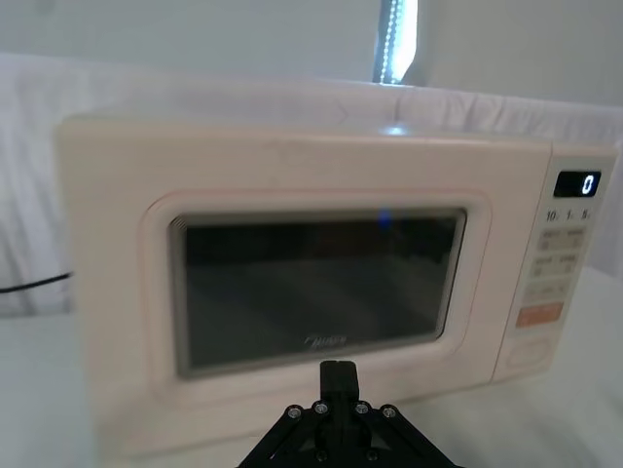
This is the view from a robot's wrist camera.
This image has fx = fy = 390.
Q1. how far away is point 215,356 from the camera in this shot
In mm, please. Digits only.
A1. 282

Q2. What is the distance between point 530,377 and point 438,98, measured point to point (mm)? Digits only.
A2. 430

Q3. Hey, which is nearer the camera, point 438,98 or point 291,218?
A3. point 291,218

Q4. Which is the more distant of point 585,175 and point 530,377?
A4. point 530,377

